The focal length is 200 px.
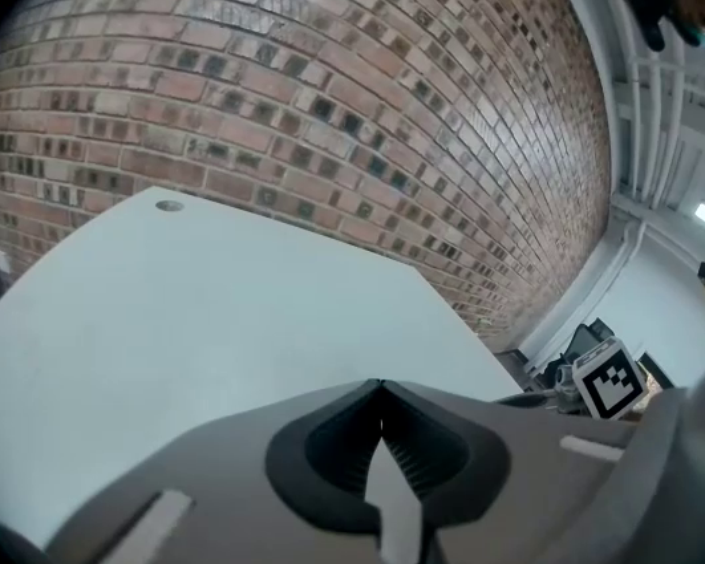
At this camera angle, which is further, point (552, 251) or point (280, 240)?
point (552, 251)

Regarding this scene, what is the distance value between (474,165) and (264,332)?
2.471 feet

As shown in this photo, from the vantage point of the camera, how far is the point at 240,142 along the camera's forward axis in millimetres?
369

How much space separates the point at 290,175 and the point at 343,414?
504 mm

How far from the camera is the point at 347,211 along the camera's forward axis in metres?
0.539

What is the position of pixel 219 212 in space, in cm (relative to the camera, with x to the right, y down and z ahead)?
(-29.1, -14.8, 39.1)

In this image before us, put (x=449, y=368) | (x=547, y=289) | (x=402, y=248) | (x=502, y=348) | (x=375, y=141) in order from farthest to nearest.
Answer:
(x=502, y=348), (x=547, y=289), (x=402, y=248), (x=375, y=141), (x=449, y=368)

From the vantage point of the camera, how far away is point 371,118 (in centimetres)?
40.7

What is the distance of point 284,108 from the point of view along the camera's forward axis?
1.152 ft

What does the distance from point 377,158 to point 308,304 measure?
0.416 m

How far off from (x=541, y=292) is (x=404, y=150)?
199.2cm

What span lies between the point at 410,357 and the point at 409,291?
0.240 meters

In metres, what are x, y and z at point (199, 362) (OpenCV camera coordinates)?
(-0.144, 0.074, 0.159)

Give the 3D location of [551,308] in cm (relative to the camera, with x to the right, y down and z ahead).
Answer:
(277.2, 38.2, 201.5)

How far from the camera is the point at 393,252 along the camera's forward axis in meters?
0.668

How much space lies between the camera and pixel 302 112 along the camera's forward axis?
1.198ft

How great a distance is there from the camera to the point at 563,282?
1.618 metres

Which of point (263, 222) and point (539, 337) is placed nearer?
point (263, 222)

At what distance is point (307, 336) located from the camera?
24.9 centimetres

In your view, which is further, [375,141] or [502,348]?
[502,348]

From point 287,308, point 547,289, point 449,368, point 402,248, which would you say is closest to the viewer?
point 287,308

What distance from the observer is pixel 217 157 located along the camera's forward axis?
0.370m

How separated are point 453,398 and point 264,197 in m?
0.529
